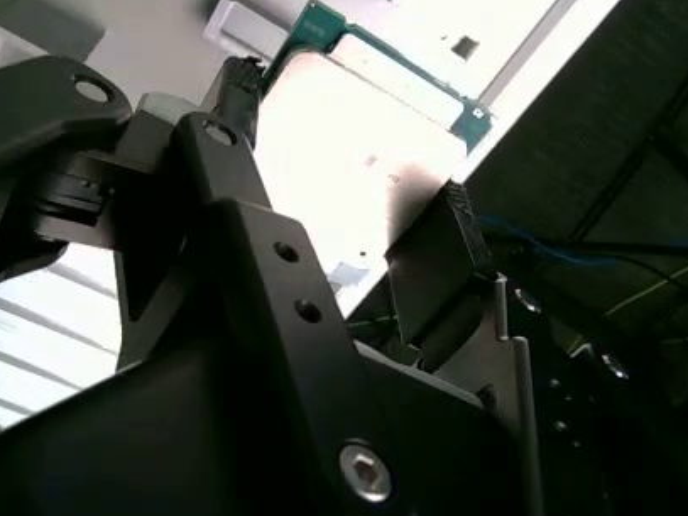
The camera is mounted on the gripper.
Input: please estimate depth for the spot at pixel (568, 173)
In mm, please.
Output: It's roughly 1280 millimetres from the lens.
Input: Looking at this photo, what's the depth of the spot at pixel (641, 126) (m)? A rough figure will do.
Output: Approximately 1.23 metres.
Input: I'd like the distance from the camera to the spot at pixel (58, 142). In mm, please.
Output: It's about 94 millimetres away.
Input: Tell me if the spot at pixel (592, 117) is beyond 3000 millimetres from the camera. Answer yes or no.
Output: No.
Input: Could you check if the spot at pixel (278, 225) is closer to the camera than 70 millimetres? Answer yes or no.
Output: No.
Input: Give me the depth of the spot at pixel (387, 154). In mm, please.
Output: The depth is 146 millimetres.
